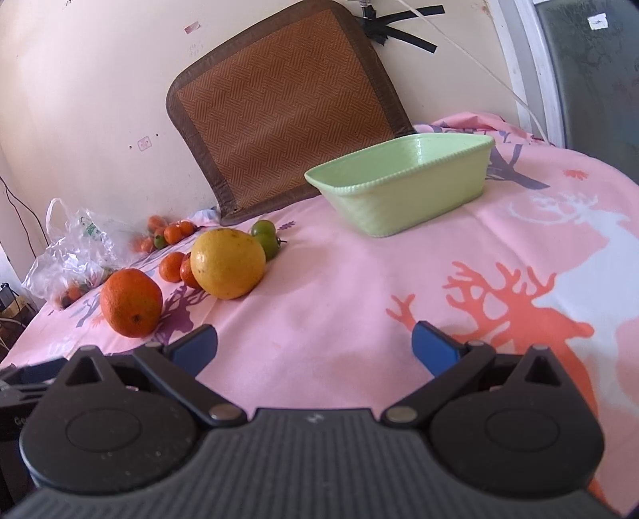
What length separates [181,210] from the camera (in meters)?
0.604

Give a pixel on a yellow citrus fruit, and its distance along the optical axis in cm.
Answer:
(227, 263), 22.6 cm

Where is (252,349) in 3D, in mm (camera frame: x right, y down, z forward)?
(-40, 61, 186)

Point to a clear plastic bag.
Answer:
(76, 256)

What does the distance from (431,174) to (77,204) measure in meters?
0.820

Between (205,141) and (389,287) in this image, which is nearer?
(389,287)

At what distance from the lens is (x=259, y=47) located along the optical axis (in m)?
0.421

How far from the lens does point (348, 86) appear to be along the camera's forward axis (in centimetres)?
44.6

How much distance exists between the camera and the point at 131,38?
1.349ft

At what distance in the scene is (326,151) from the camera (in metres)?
0.512

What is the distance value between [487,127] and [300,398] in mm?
522

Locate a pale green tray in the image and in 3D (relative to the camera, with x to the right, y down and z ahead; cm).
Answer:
(399, 187), at (6.7, -5.2, 21.7)

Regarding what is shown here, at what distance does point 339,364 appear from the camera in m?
0.154

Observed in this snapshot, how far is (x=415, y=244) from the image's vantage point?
22.5cm

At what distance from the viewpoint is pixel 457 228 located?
0.221 meters

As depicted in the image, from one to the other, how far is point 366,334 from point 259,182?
1.462ft

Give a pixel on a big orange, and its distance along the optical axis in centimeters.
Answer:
(131, 302), 22.6 centimeters

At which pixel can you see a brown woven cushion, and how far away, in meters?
(279, 108), 0.478 meters

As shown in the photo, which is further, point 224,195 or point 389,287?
point 224,195

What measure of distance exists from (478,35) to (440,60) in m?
0.112

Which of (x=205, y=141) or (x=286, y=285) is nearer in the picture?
(x=286, y=285)

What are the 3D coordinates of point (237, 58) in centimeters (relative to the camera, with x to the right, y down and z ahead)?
(-13.4, -35.1, 43.3)
